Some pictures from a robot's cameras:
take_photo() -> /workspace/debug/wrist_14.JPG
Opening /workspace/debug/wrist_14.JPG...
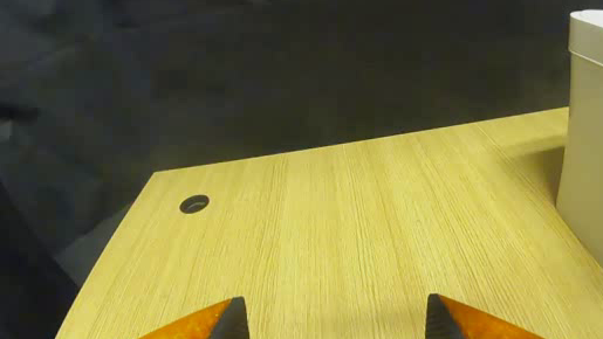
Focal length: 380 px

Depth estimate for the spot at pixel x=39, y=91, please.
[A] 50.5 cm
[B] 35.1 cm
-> [A] 50.5 cm
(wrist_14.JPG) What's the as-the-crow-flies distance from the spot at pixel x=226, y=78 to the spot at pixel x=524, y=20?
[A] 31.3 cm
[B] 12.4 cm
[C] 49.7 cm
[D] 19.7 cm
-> [C] 49.7 cm
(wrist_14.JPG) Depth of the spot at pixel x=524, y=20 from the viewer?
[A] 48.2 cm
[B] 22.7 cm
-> [A] 48.2 cm
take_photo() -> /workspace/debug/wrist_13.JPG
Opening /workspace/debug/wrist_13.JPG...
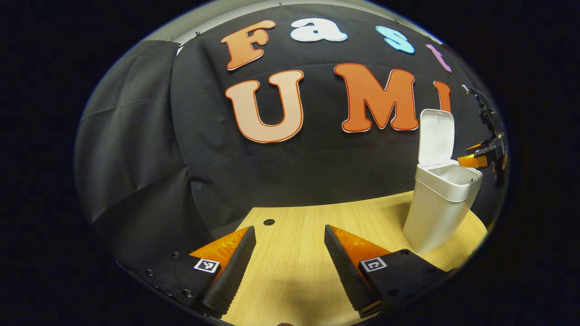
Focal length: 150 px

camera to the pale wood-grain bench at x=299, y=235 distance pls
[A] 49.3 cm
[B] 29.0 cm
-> [A] 49.3 cm
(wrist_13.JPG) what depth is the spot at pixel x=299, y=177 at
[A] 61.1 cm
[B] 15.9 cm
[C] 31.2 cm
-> [A] 61.1 cm
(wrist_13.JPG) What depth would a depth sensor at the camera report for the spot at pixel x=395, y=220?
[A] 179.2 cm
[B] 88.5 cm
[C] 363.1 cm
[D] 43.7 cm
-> [D] 43.7 cm
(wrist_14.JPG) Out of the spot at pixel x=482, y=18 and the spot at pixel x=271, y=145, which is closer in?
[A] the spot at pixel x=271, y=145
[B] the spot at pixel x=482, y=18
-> [B] the spot at pixel x=482, y=18
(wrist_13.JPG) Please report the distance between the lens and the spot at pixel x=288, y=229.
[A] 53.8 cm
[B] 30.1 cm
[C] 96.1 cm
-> [A] 53.8 cm
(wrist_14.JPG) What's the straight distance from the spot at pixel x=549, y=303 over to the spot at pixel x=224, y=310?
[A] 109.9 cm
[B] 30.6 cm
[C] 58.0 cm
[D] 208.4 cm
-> [B] 30.6 cm
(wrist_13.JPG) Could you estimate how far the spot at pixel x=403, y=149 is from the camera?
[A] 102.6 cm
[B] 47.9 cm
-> [B] 47.9 cm
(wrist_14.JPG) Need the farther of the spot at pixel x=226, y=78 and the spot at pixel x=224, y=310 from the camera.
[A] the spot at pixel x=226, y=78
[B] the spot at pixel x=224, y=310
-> [A] the spot at pixel x=226, y=78
